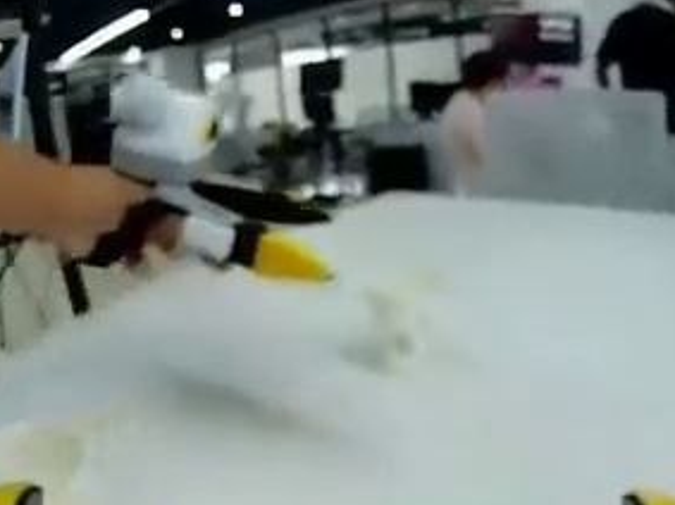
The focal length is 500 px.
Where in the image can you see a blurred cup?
[46,482]

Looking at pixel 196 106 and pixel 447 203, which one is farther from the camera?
pixel 447 203

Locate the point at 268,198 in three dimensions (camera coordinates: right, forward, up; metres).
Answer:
(-0.058, 0.426, 0.046)

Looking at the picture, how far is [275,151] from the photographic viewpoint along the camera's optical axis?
5.805m

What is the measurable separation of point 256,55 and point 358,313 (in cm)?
555.9

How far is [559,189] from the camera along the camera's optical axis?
1052 millimetres

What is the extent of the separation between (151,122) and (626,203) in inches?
38.71

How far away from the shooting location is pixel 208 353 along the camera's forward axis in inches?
20.08

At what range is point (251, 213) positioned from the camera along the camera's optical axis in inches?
16.41

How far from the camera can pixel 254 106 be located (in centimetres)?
566.4

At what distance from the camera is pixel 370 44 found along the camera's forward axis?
18.098 ft

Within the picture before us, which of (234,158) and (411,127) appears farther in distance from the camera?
(234,158)

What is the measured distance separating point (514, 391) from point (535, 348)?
8.2cm

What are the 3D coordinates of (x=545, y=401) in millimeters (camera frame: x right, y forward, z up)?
(166, 368, -117)

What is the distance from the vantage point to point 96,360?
508 mm

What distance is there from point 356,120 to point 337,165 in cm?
70.4

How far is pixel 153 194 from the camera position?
328 millimetres

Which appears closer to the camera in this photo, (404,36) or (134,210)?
(134,210)
